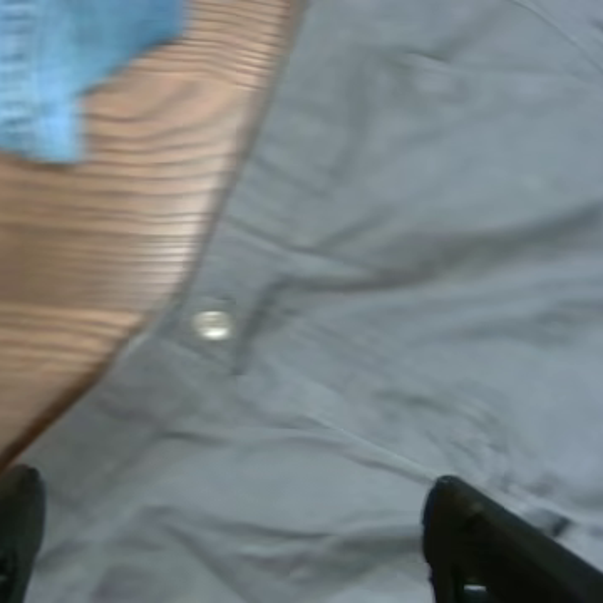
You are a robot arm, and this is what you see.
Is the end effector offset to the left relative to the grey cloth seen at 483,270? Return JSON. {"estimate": true}
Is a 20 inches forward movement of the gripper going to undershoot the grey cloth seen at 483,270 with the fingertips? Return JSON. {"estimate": false}
